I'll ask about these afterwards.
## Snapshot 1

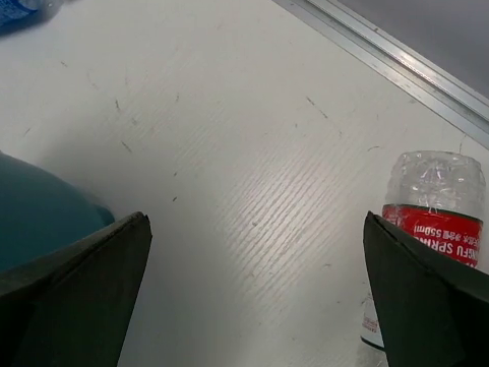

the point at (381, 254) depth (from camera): 13 centimetres
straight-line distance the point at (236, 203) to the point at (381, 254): 21 centimetres
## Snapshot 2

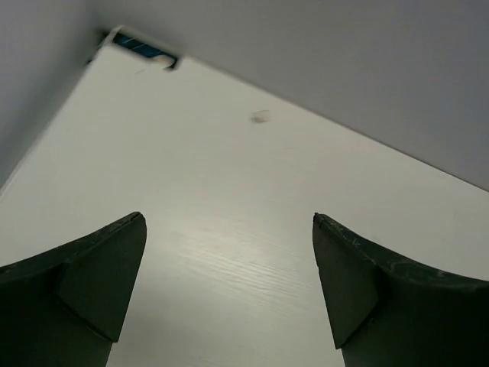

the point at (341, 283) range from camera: 11 centimetres
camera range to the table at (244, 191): 43 centimetres
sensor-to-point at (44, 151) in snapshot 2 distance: 39 centimetres
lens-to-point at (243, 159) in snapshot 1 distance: 34 centimetres
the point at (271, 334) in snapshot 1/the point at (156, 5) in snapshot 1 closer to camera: the point at (271, 334) in snapshot 1
